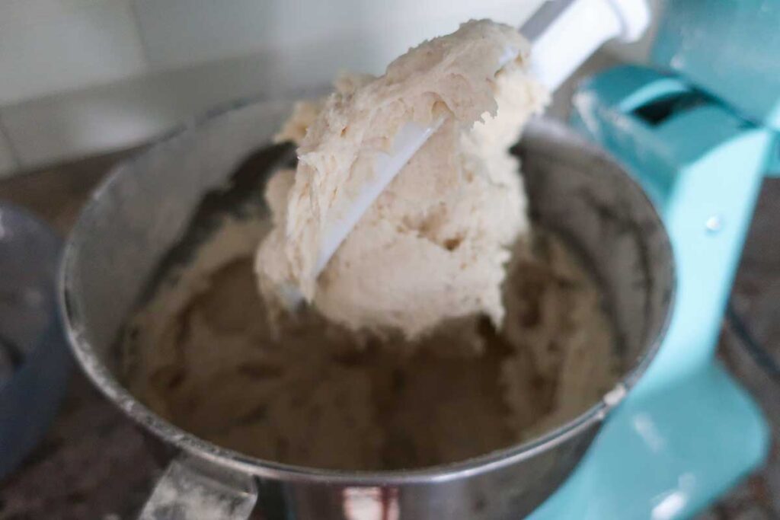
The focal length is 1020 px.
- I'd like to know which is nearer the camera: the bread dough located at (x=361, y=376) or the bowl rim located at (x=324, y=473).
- the bowl rim
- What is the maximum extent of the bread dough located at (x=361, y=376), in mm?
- 213 millimetres
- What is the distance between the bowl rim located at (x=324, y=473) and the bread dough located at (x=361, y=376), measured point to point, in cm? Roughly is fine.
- 14 centimetres
